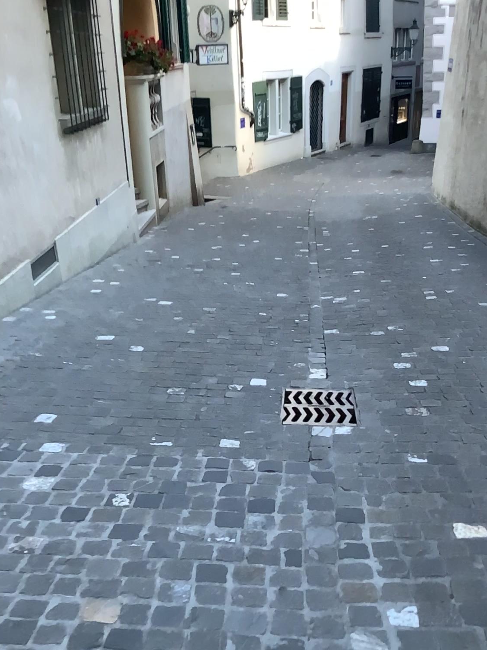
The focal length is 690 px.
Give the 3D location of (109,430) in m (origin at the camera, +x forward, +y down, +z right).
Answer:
(3.20, 0.49, -0.62)

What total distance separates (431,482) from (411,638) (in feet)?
3.00

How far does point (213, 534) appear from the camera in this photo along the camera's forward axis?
7.65 ft

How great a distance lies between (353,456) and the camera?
293 cm

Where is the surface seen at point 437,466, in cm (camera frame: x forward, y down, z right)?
(280, 57, 79)

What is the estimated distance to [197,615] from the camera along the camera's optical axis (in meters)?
1.92

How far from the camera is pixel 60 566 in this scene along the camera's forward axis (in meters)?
2.14

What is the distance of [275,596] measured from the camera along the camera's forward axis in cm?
201

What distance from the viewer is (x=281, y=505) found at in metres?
2.53

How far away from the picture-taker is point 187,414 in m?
3.40

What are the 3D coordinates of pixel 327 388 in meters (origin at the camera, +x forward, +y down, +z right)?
(3.76, 0.34, 0.45)

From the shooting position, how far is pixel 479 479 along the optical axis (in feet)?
8.72

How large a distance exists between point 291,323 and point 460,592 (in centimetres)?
306

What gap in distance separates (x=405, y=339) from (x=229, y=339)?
3.76 ft

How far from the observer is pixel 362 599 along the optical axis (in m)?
1.99

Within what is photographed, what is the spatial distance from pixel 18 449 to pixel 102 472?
46 centimetres
